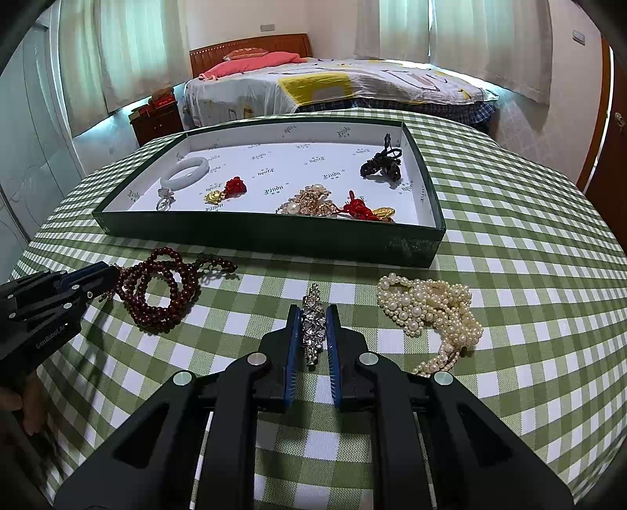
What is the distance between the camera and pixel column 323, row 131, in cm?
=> 28.6 centimetres.
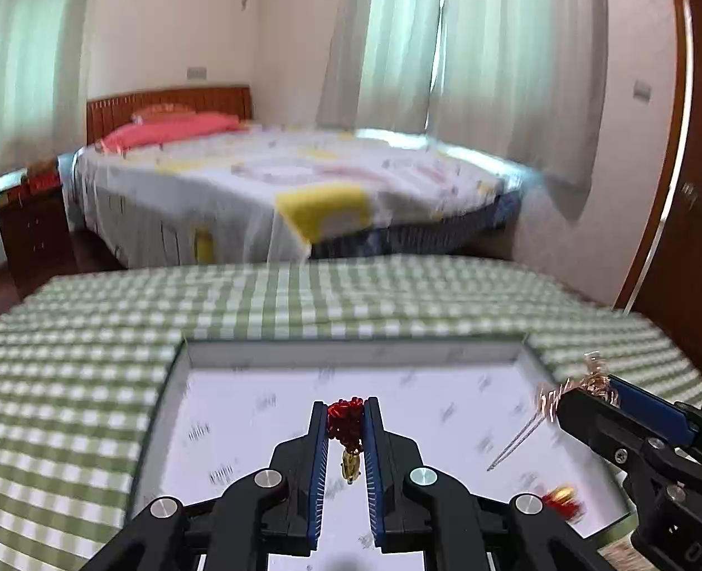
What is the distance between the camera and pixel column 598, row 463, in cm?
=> 18.7 centimetres.
